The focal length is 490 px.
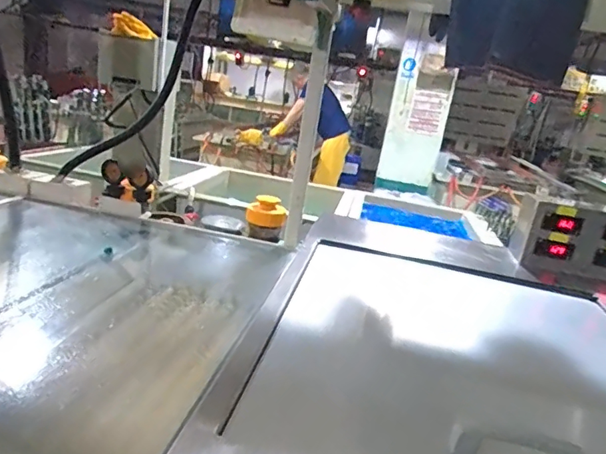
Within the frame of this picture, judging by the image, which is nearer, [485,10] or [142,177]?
[485,10]

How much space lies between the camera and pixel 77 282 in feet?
3.292

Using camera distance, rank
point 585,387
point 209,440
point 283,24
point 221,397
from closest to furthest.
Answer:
1. point 209,440
2. point 221,397
3. point 585,387
4. point 283,24

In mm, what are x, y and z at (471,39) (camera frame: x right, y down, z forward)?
(395, -442, 1196)

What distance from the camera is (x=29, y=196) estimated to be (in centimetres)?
141.4

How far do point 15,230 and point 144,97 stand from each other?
5.209 feet

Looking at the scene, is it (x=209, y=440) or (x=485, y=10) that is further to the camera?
(x=485, y=10)

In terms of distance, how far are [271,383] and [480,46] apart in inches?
37.91

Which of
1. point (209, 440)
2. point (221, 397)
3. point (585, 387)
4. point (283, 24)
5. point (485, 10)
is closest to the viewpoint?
point (209, 440)

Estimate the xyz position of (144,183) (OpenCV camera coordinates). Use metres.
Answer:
(-0.481, -0.132, 1.452)

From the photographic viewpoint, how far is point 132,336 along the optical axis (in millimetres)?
1023

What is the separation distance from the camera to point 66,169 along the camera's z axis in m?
1.489

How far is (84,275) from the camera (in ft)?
3.329

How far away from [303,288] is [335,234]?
0.274 metres

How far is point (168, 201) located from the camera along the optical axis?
2866mm

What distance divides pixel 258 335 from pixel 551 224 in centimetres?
97.7

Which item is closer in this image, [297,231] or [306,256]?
[306,256]

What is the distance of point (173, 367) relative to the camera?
1005 mm

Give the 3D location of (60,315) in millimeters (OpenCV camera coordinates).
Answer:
(-445, 162, 863)

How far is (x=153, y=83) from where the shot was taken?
2562 mm

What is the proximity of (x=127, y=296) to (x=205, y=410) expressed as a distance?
0.803 metres

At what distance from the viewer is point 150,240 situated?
1.329 m

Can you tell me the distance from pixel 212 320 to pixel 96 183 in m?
0.732
